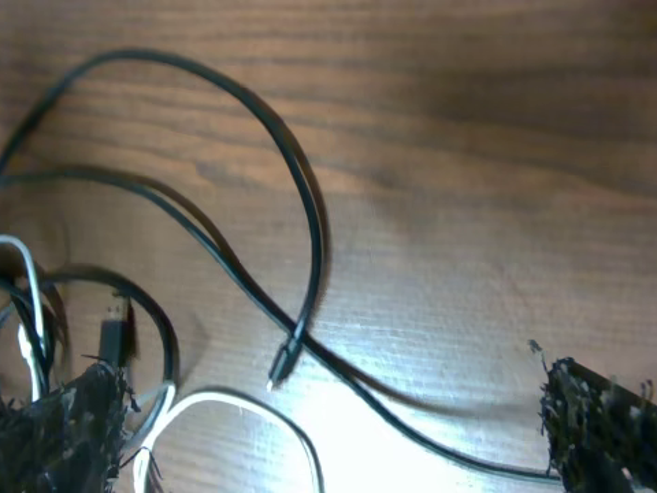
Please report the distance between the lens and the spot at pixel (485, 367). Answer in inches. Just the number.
7.5
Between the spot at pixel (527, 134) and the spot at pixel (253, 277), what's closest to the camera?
spot at pixel (527, 134)
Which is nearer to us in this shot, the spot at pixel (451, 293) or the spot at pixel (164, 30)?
spot at pixel (451, 293)
